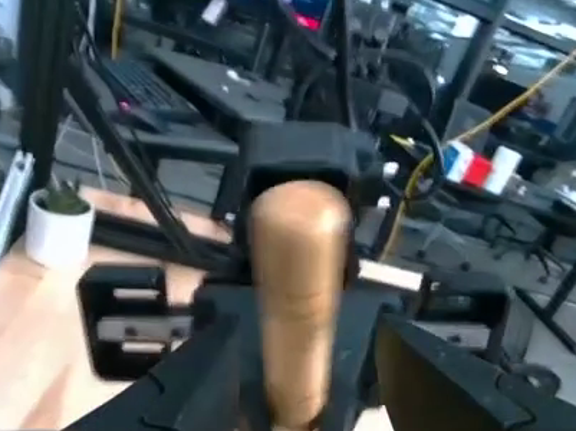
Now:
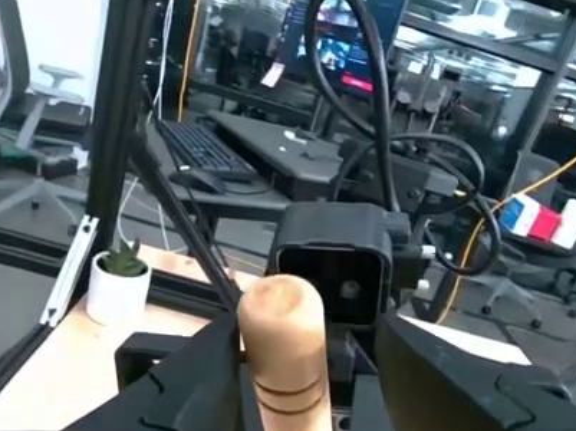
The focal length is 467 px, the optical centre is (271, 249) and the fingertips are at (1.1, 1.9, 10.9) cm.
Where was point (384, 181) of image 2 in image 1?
[343, 101]
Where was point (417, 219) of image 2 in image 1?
[375, 138]
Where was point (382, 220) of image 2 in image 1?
[346, 139]
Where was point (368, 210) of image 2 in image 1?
[332, 129]
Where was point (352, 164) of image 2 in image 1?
[309, 84]
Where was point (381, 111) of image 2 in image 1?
[340, 30]
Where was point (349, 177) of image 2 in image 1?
[307, 98]
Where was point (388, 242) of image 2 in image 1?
[354, 159]
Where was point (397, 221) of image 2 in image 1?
[359, 140]
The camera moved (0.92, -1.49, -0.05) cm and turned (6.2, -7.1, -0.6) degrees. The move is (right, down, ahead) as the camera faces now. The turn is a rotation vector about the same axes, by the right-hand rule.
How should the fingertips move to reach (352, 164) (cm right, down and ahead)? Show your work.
Match in image 1: (309, 84)
Lens distortion: small
Without the rotation = (309, 84) rotated by (-6.2, 7.1, 0.6) degrees = (368, 137)
Parallax in y = 137 - 164 = -27 px
Pixels from centre = 137 - 249 = -112 px
Depth = (focal length * move down - pixels from centre * move ahead) / parallax = (467 * (-1.49) - (-112) * (-0.05)) / (-27) = (-695.83 - 5.6) / (-27) = -701.43 / (-27) = 26.0 cm
Right of the camera = (x - centre x) * depth / focal length = (352 - 271) * 26.0 / 467 = 4.5 cm
Down from the camera = (y - centre y) * depth / focal length = (164 - 249) * 26.0 / 467 = -4.7 cm
From the fingertips = (right, down, depth) - fingertips = (4.5, -4.7, 26.0) - (1.1, 1.9, 10.9) = (3.4, -6.6, 15.1) cm
Would the fingertips close on that exact spot? no
